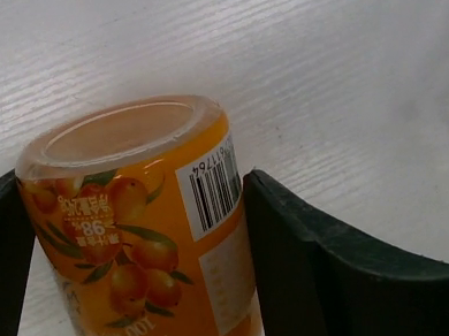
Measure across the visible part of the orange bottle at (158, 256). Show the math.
Actual size ≈ 5.2 cm
Edge pixels: (57, 277), (247, 238)
Apparent size = √((247 - 57)² + (277 - 238)²) = 194 px
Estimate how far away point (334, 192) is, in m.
0.183
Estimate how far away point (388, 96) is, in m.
0.181
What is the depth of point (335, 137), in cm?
18.1
